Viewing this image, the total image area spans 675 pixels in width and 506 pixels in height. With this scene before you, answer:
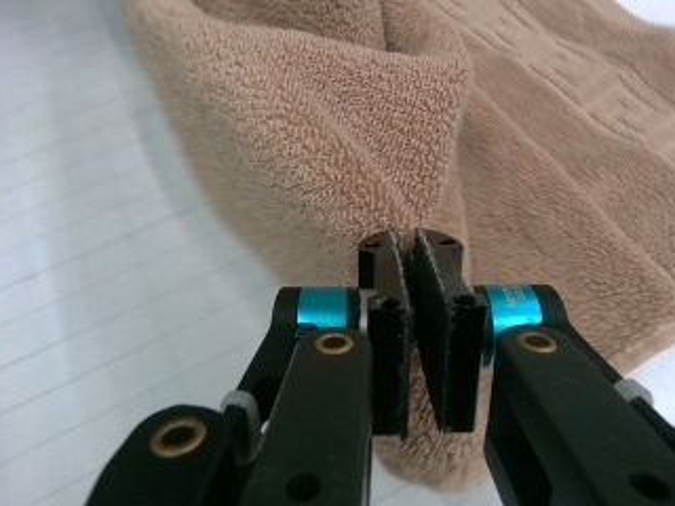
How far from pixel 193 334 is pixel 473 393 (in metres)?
0.14

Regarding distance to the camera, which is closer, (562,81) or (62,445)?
(62,445)

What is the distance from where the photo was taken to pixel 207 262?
0.694ft

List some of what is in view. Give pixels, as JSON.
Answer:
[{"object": "towel", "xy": [334, 135]}]

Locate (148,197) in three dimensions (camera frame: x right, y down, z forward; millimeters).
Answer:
(-94, -28, 232)

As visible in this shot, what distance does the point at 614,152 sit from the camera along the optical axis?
8.70 inches

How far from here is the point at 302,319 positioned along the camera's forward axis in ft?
0.28

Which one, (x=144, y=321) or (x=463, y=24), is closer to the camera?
(x=144, y=321)

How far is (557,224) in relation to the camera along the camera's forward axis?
0.20 m

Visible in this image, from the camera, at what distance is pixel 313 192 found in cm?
13.3

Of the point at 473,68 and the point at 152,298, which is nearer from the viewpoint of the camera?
the point at 152,298

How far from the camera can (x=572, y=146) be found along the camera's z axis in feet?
0.74

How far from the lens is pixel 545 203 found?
0.20 metres

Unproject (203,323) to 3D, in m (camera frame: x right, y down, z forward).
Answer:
(-0.057, 0.030, 0.197)

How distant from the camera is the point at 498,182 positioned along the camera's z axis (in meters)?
0.21

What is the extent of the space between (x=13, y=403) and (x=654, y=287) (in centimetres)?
26.2

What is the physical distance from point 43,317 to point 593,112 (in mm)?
285

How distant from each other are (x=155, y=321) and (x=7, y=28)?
0.25 metres
